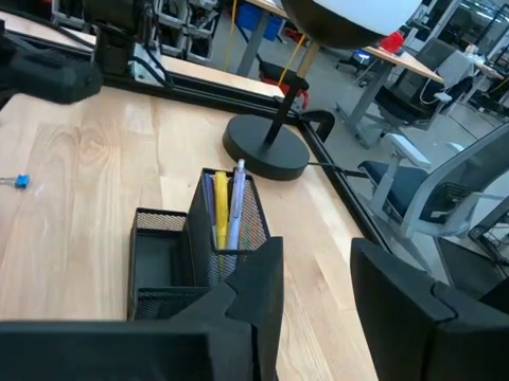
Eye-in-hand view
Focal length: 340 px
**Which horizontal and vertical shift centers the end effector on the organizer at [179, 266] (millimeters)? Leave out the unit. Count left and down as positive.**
[116, 140]

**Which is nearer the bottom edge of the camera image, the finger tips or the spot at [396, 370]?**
the spot at [396, 370]

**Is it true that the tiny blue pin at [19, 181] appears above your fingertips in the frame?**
yes

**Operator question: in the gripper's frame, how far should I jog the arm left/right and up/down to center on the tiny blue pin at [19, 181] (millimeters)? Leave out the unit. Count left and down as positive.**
[279, 56]

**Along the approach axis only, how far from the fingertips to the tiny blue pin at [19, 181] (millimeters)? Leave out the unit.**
231

